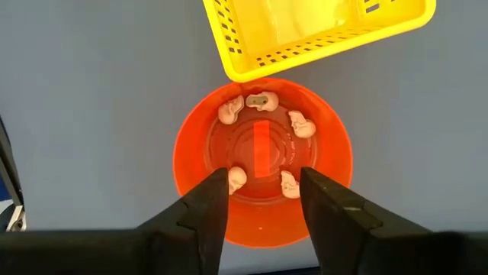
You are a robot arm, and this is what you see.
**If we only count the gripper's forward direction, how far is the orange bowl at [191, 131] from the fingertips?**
65 millimeters

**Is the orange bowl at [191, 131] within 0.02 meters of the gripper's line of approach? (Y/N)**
N

